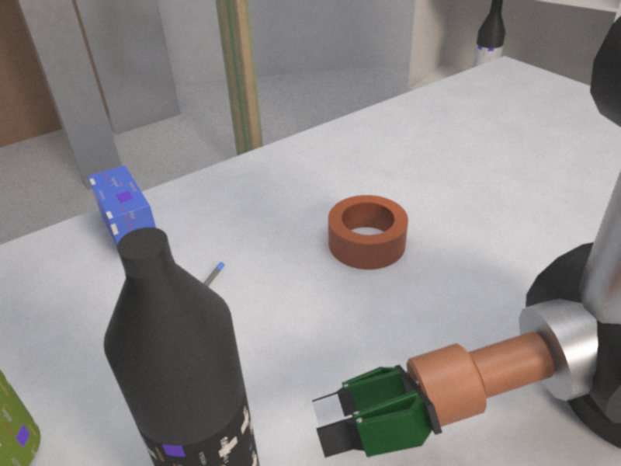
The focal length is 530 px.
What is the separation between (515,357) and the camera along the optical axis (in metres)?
0.443

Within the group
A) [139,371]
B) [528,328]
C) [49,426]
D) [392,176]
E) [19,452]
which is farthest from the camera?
[392,176]

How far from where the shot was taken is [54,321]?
2.253ft

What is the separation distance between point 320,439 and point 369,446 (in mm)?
41

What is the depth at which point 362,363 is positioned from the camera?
2.034 ft

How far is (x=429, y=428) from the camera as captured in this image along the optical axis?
405mm

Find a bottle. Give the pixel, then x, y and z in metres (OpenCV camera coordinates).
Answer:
(178, 360), at (-0.084, 0.081, 0.334)

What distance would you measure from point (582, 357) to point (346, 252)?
0.363 meters

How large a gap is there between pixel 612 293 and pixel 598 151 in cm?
66.2

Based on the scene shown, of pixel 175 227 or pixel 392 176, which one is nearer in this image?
pixel 175 227

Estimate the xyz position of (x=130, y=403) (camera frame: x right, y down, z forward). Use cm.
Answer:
(-12.4, 11.8, 36.5)

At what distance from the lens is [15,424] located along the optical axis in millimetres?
505

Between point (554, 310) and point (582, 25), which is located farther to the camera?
point (582, 25)

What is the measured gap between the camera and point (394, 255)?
0.743 m

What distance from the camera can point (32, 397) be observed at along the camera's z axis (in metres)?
0.599

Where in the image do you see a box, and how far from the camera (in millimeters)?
[120,202], 759 millimeters

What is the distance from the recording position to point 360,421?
1.313ft

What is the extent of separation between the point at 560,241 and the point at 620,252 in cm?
41.1

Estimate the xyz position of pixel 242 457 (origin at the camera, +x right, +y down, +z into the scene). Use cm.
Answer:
(-5.6, 18.6, 43.7)
